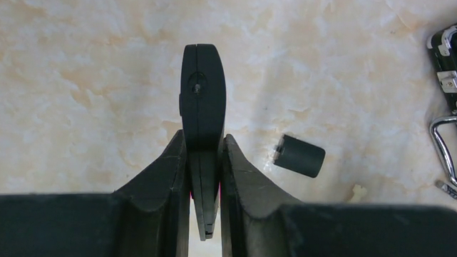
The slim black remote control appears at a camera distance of 10 centimetres.
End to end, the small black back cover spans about 6 centimetres.
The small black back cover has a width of 4 centimetres.
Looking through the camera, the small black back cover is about 37 centimetres away.
